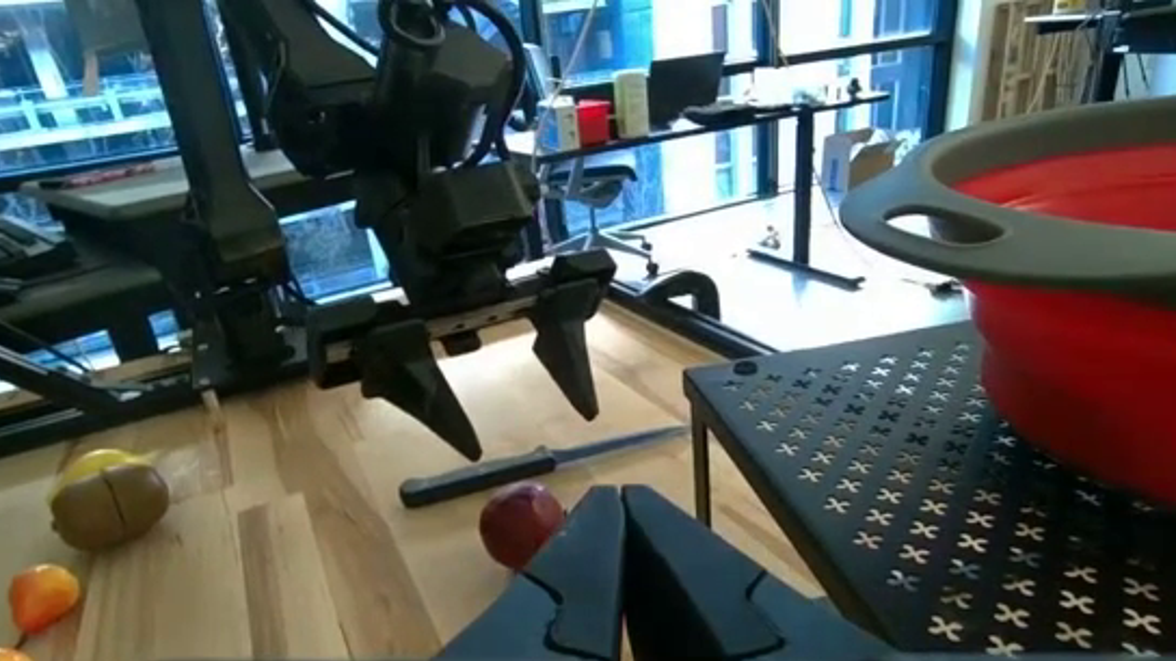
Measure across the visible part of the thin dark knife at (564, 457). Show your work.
True size ≈ 19.9 cm
Edge pixels: (401, 496), (677, 431)
Apparent size = √((677 - 401)² + (496 - 431)²) = 284 px
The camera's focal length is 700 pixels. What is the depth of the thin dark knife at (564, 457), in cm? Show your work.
Distance from the camera = focal length · true size / apparent size = 700 · 19.9 / 284 = 49.0 cm
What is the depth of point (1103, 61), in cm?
308.2
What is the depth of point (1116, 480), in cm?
17.1
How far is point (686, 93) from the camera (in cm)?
268.0
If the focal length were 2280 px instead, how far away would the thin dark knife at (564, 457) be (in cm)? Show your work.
Distance from the camera = focal length · true size / apparent size = 2280 · 19.9 / 284 = 159.8 cm
